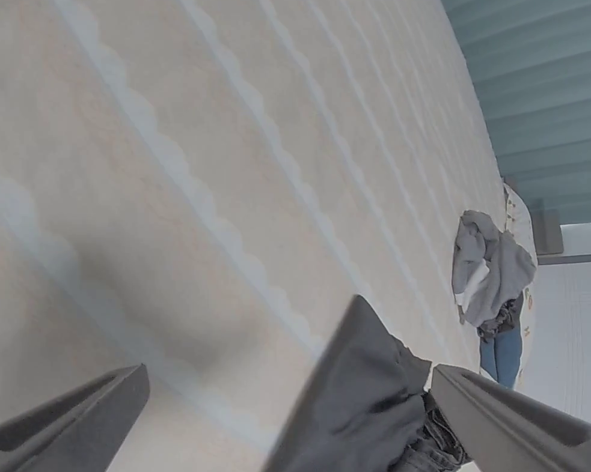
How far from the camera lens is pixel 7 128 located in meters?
0.10

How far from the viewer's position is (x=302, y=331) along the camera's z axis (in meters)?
0.23

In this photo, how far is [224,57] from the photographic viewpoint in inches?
7.36

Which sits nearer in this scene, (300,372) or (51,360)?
(51,360)

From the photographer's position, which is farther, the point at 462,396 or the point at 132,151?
the point at 132,151

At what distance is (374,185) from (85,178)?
0.874 feet

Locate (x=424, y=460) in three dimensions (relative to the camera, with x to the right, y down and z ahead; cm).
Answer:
(13.7, 23.7, 27.5)

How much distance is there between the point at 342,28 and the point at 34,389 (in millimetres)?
395

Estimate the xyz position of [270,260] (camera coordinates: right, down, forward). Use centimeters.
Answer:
(-1.7, 1.7, 20.7)

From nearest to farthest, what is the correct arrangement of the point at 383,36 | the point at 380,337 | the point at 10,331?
the point at 10,331
the point at 380,337
the point at 383,36

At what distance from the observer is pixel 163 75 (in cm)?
15.5

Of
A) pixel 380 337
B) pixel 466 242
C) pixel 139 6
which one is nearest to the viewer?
pixel 139 6

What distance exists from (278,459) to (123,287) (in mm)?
158

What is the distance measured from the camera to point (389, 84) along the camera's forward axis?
376 mm

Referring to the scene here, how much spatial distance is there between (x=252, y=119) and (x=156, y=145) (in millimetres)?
74

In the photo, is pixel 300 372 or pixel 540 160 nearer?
pixel 300 372

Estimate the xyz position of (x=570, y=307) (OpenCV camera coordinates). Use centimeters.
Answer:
(119.0, 31.9, 107.6)

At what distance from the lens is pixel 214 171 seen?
7.06 inches

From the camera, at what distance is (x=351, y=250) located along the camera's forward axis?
0.28 meters

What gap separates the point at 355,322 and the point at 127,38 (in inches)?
10.19

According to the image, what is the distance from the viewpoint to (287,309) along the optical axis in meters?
0.21

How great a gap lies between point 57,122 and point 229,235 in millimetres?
111

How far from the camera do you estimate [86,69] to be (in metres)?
0.12
